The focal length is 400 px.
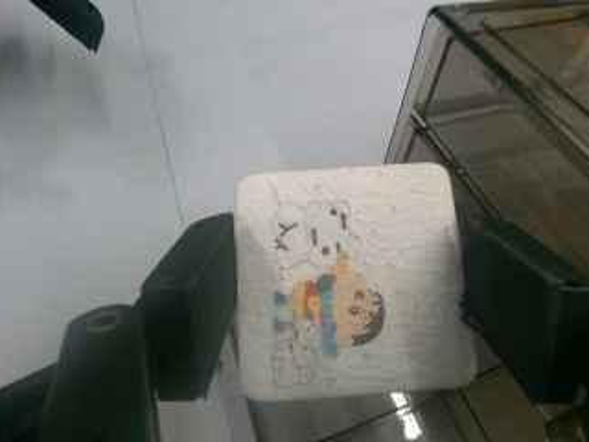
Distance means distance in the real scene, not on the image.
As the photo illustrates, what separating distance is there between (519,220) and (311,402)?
0.310ft

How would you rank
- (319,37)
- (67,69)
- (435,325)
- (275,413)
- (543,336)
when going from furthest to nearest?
1. (319,37)
2. (67,69)
3. (275,413)
4. (435,325)
5. (543,336)

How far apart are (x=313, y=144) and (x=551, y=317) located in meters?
0.17

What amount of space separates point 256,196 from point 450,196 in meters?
0.04

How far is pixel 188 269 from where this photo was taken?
0.07 metres

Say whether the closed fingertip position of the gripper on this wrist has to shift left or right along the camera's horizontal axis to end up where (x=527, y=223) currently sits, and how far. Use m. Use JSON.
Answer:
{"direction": "right", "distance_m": 0.045}

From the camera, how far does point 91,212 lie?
19.2 cm

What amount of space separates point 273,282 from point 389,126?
0.575 feet

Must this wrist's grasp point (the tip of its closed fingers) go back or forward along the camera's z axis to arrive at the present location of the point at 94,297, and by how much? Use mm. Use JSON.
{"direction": "forward", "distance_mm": 55}

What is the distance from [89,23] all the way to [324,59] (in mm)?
141

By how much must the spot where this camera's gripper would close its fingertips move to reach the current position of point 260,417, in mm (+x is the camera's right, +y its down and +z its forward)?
(-26, 63, 29)

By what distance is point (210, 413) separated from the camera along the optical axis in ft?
0.47

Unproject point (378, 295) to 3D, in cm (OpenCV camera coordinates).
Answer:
(1.8, 1.6, 8.6)

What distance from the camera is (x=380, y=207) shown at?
0.09 m

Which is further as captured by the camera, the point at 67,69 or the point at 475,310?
the point at 67,69

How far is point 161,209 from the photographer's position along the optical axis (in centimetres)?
19.4

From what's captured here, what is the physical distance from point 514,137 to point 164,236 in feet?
0.48

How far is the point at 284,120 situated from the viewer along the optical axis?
9.21 inches

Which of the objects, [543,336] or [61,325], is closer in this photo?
[543,336]

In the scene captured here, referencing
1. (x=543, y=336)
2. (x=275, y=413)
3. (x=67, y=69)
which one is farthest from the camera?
(x=67, y=69)

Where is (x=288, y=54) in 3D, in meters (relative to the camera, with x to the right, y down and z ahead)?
(-0.004, -0.114, 0.273)

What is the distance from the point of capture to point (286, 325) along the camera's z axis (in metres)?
0.09

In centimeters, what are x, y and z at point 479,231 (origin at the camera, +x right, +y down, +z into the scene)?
(3.9, 0.2, 8.2)

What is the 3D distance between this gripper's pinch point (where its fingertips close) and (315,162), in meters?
0.11

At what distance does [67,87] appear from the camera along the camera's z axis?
0.24m

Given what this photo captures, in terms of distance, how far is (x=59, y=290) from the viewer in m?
0.17
